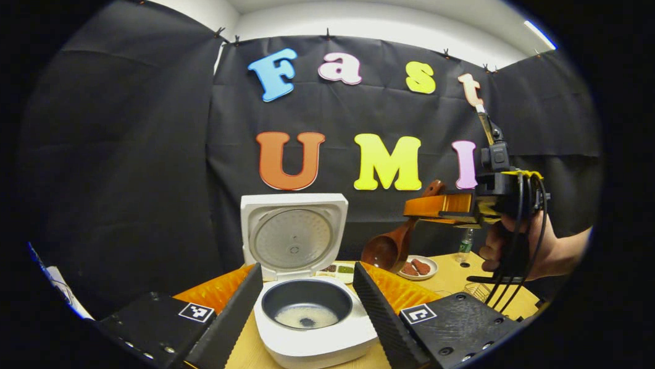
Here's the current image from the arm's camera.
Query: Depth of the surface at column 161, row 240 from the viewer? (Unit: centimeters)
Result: 53.1
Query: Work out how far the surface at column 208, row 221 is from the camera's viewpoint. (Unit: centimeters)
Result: 79.1
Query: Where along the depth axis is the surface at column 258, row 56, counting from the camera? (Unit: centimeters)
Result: 79.5
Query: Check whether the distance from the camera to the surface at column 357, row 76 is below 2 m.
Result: Yes
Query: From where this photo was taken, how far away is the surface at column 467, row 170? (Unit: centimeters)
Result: 84.1
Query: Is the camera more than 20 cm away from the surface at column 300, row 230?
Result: Yes
